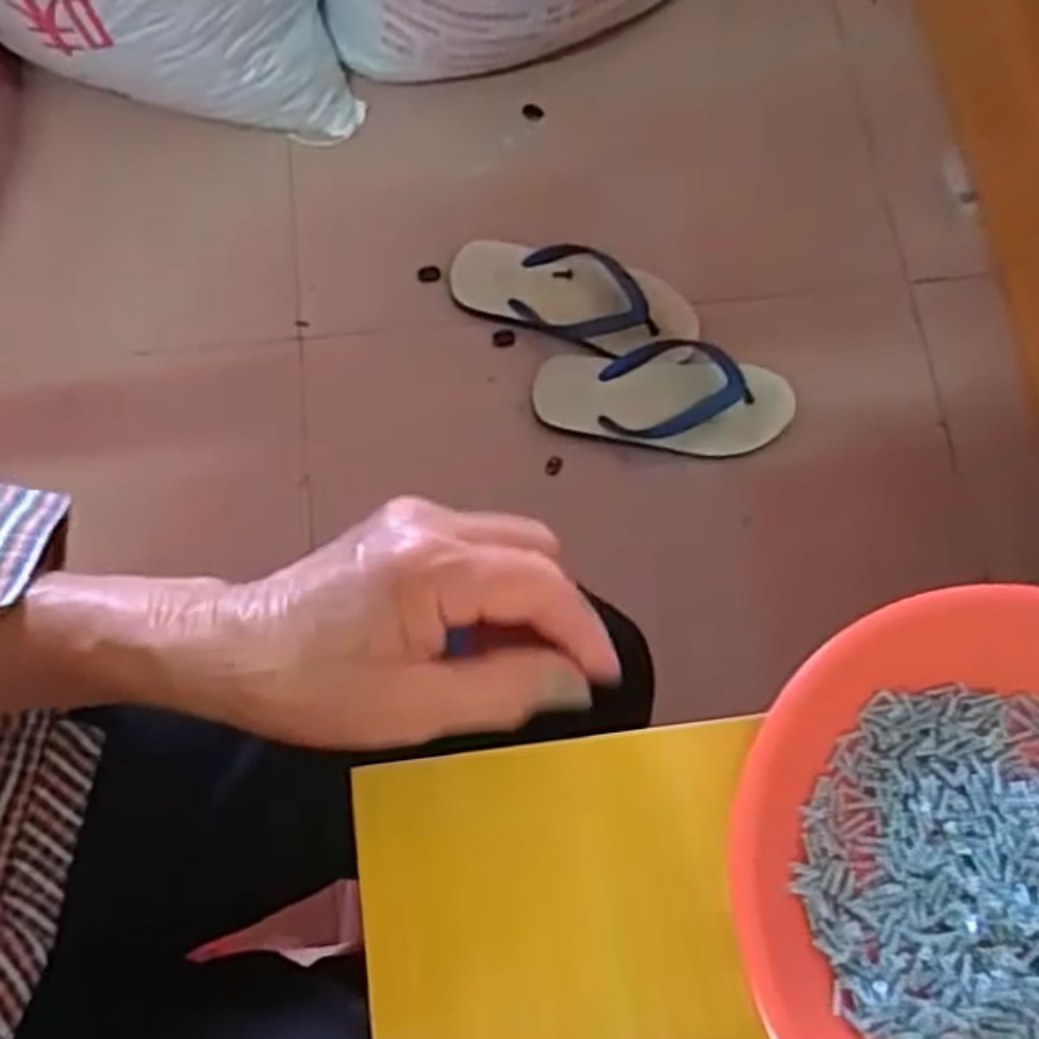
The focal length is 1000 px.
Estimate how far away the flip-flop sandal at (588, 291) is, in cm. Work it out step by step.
Opposite edges: (453, 256), (699, 336)
Physical size ≈ 25.1 cm
Apparent size = √((699 − 453)² + (336 − 256)²) = 259 px
Depth = focal length × physical size / apparent size = 1000 × 25.1 / 259 = 96.9 cm
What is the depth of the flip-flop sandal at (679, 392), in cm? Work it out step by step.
Opposite edges: (538, 369), (794, 417)
Physical size ≈ 24.3 cm
Apparent size = √((794 − 538)² + (417 − 369)²) = 260 px
Depth = focal length × physical size / apparent size = 1000 × 24.3 / 260 = 93.5 cm
